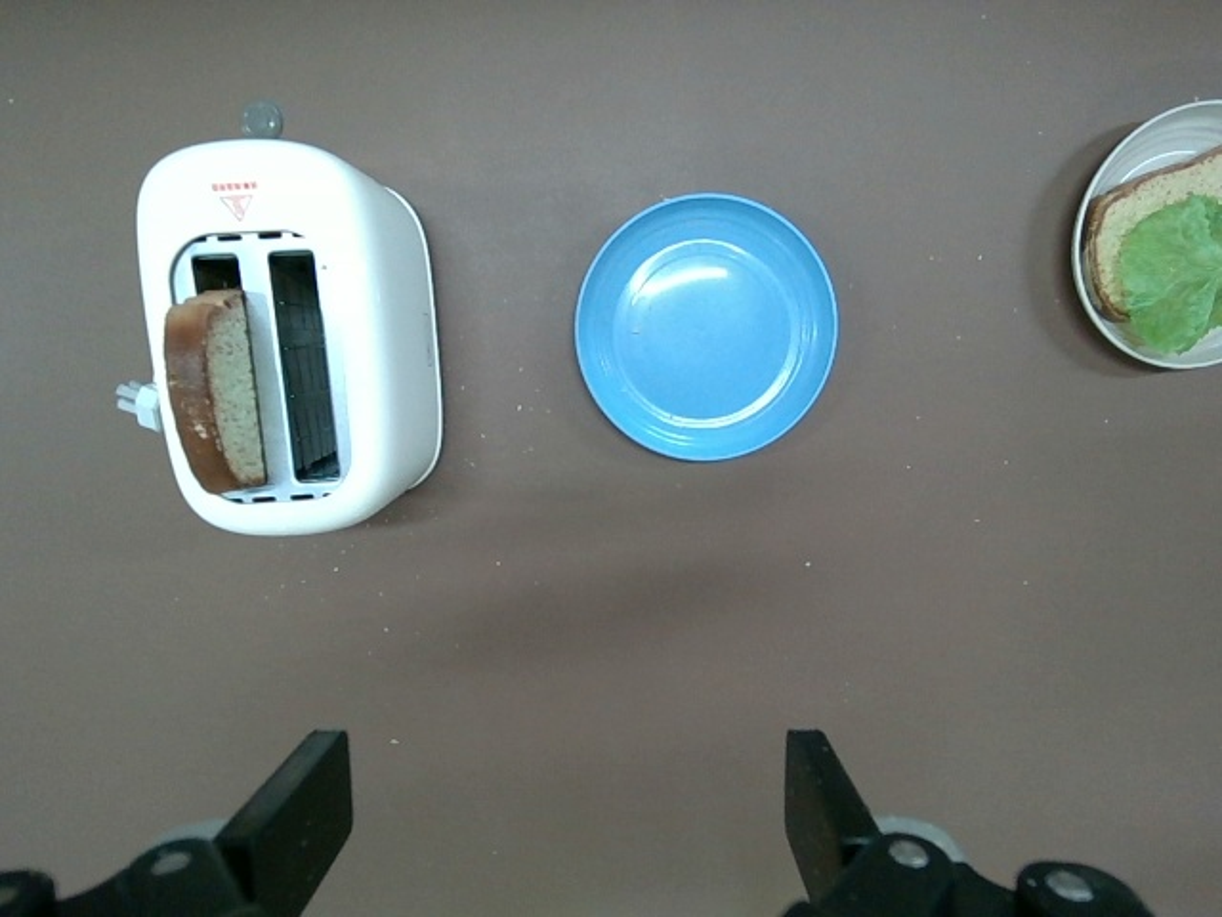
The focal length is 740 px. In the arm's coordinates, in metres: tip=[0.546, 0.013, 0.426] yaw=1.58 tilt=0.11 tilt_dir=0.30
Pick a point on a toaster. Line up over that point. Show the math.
Toaster: at (273, 220)
Spot straight below the gripper: (586, 438)
Offset right in the image ≈ -0.165 m
Offset up in the image ≈ 0.150 m
Image right, in the arm's axes = (cos(yaw), sin(yaw)) = (cos(1.58), sin(1.58)) = (-0.009, 1.000)
Image up, in the arm's axes = (-sin(yaw), cos(yaw)) = (-1.000, -0.009)
Move = offset right · image right + offset up · image up = -0.165 · (-0.009, 1.000) + 0.150 · (-1.000, -0.009) = (-0.149, -0.166) m
Goal = tip + move = (0.546, 0.013) + (-0.149, -0.166) = (0.397, -0.153) m
Length of the move = √((-0.149)² + (-0.166)²) = 0.223 m
Lined up before moving (within 0.02 m)? 0.223 ≥ 0.02, so no
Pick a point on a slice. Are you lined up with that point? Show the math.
Slice: at (210, 371)
Spot straight below the gripper: (586, 438)
Offset right in the image ≈ -0.181 m
Offset up in the image ≈ 0.072 m
Image right, in the arm's axes = (cos(yaw), sin(yaw)) = (cos(1.58), sin(1.58)) = (-0.009, 1.000)
Image up, in the arm's axes = (-sin(yaw), cos(yaw)) = (-1.000, -0.009)
Move = offset right · image right + offset up · image up = -0.181 · (-0.009, 1.000) + 0.072 · (-1.000, -0.009) = (-0.070, -0.182) m
Goal = tip + move = (0.546, 0.013) + (-0.070, -0.182) = (0.476, -0.169) m
Length of the move = √((-0.070)² + (-0.182)²) = 0.195 m
Lined up (within 0.02 m)? 0.195 ≥ 0.02, so no
